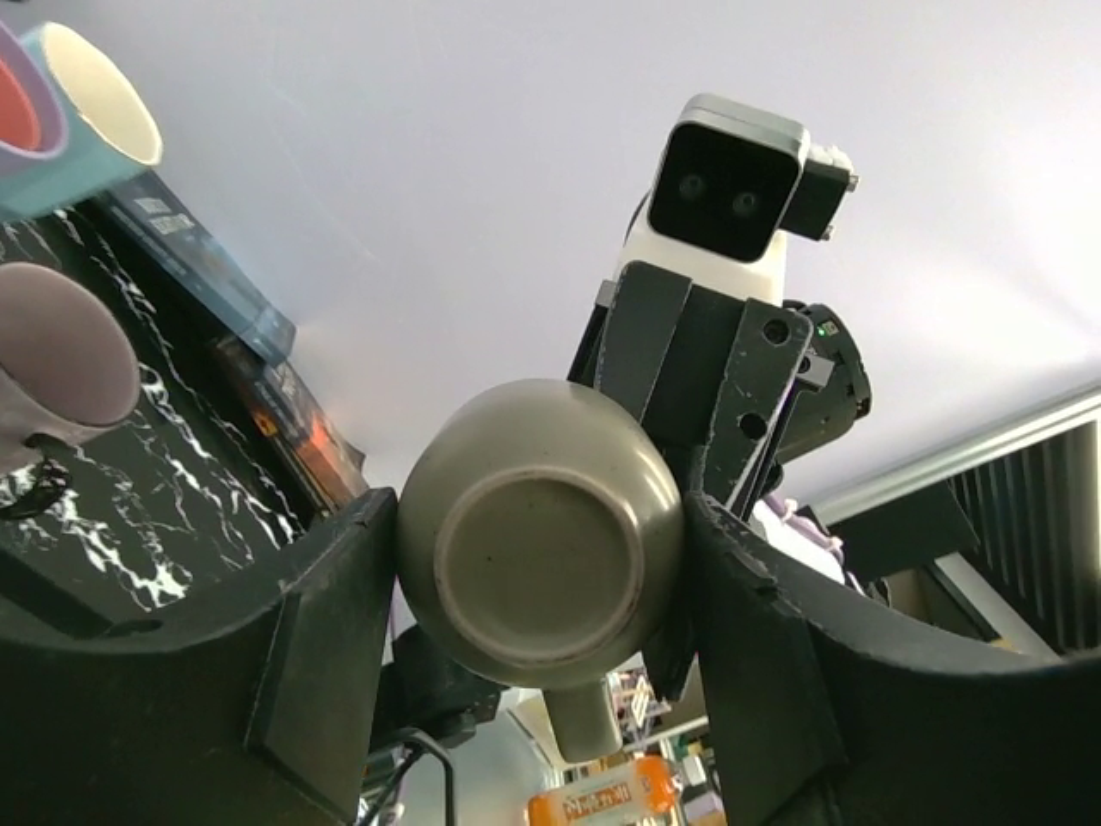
In image coordinates where y increases downward, which object has the smaller y value: the light blue cup at (116, 145) or the mug at (541, 520)? -> the light blue cup
If the purple cup at (47, 102) and the mug at (541, 520) swapped places, which one would move rightward in the picture, the mug at (541, 520) or the purple cup at (47, 102)? -> the purple cup
Camera's view: is rightward or leftward the way to push the purple cup at (47, 102) so it ends up touching the mug at (541, 520)? -> rightward
If this photo were rotated 90 degrees clockwise, would the light blue cup at (116, 145) end up nearer the bottom or top? -> top
If you were aiming the camera, would you swing it left or right to put the light blue cup at (116, 145) dead centre? -> left
If something moved straight from the lens to each object at the same pace, which trip, to the mug at (541, 520) or the purple cup at (47, 102), would be slower? -> the purple cup
